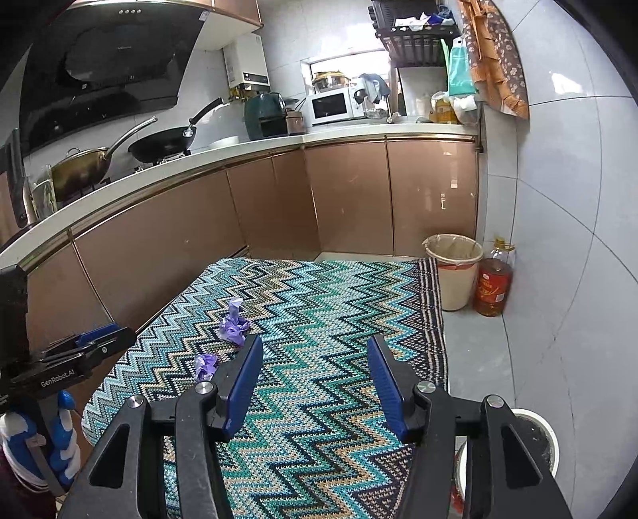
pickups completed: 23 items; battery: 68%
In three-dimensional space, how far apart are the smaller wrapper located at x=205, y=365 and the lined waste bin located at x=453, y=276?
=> ~935 millimeters
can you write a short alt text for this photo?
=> a gripper's-eye view of a kitchen with brown cabinets, a zigzag-patterned rug and two crumpled purple wrappers on it.
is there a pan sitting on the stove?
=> yes, there are pans on the stove at the left.
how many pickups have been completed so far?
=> 23 items
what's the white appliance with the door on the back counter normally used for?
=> it's a microwave, normally used for heating up food.
